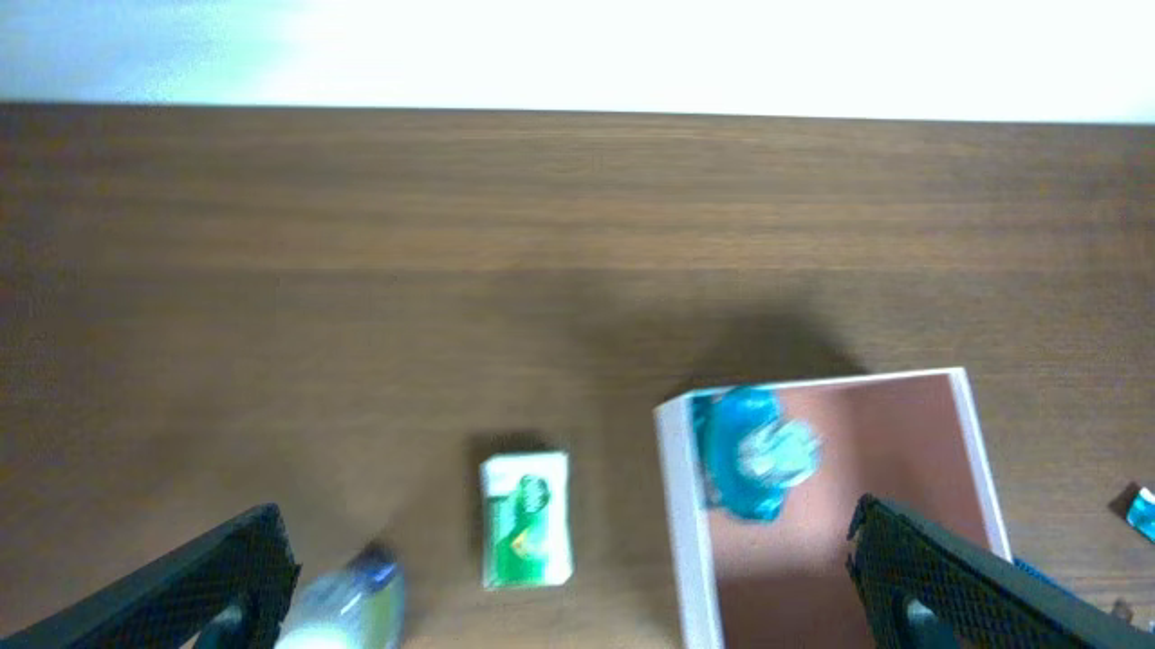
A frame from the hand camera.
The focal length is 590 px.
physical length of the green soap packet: 90 mm
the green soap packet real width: 57 mm
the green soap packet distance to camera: 407 mm
